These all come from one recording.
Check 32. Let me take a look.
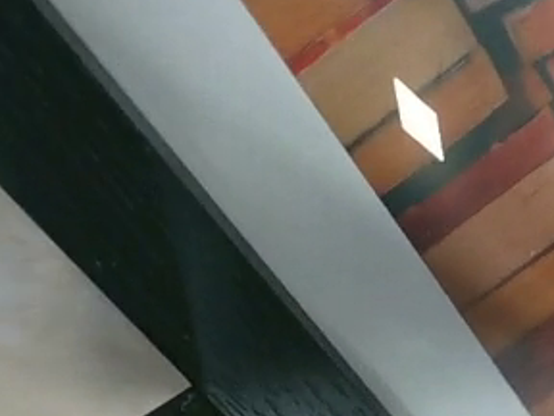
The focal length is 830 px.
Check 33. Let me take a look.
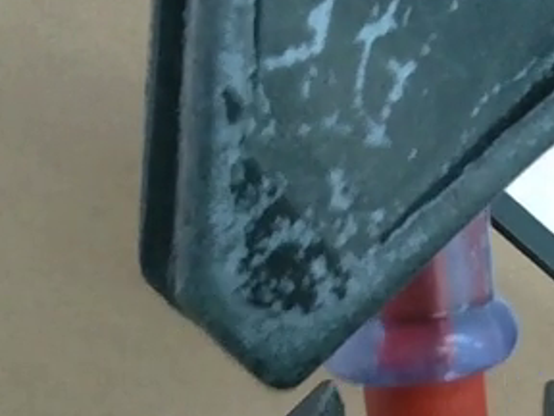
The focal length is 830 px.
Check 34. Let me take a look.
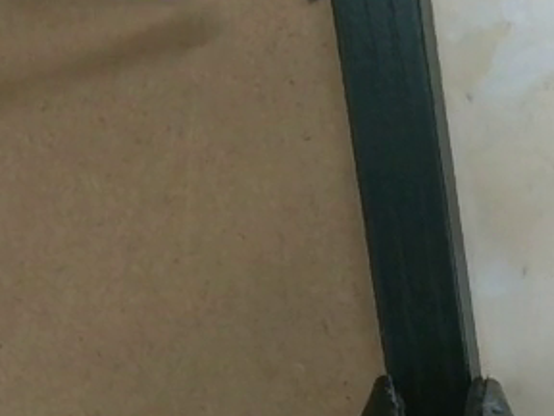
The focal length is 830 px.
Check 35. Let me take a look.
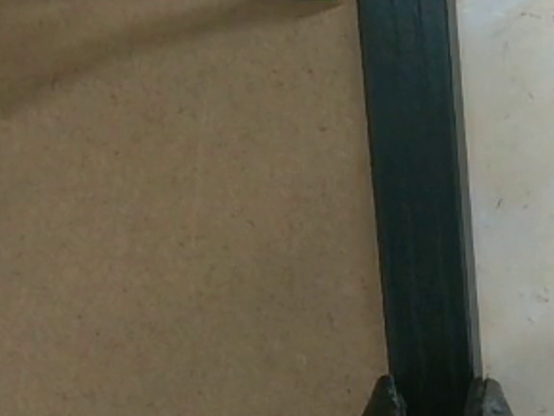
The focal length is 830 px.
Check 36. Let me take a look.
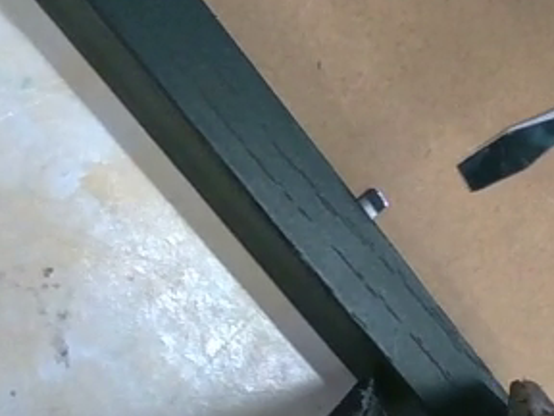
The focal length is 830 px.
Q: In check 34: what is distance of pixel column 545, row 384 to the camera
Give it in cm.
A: 15.0cm
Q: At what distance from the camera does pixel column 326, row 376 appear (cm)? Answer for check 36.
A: 14.8cm
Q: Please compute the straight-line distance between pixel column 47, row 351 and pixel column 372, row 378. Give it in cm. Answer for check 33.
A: 25.6cm
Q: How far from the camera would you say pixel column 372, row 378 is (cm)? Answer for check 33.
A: 8.3cm
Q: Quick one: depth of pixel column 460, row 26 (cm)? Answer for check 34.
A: 15.2cm
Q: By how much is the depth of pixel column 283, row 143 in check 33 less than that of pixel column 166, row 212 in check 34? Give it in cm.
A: 9.9cm
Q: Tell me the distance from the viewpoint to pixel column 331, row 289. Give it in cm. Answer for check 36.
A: 13.9cm
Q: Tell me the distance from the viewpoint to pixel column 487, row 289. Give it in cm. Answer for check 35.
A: 15.3cm
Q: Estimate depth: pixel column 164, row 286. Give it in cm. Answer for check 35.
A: 16.6cm
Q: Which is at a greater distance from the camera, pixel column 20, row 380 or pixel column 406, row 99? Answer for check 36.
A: pixel column 406, row 99
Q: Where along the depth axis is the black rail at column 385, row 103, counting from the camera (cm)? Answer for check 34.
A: 14.7cm
